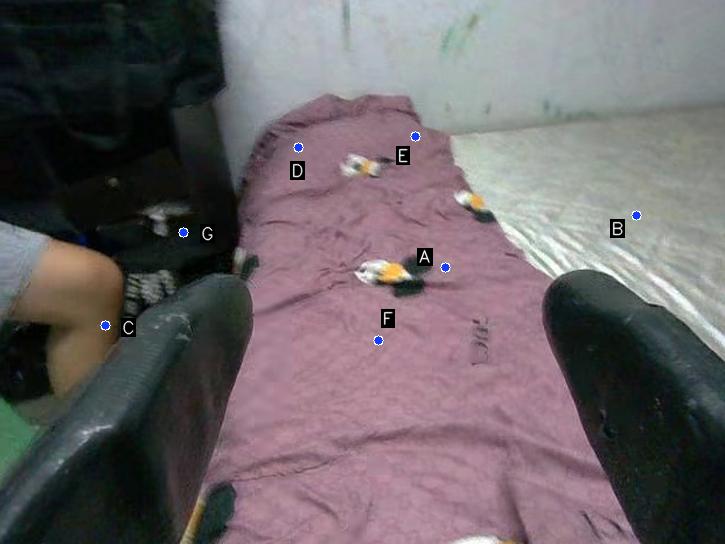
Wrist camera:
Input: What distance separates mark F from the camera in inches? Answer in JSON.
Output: {"result_in": 25.2}
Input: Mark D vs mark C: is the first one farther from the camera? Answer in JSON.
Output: {"result": true}
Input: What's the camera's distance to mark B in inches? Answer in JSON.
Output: {"result_in": 35.2}
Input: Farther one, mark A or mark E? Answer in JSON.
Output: {"result": "mark E"}
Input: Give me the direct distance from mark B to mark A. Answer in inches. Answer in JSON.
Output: {"result_in": 16.6}
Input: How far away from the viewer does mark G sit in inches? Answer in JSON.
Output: {"result_in": 42.9}
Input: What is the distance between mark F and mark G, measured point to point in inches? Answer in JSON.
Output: {"result_in": 25.5}
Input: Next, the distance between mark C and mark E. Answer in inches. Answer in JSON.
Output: {"result_in": 31.9}
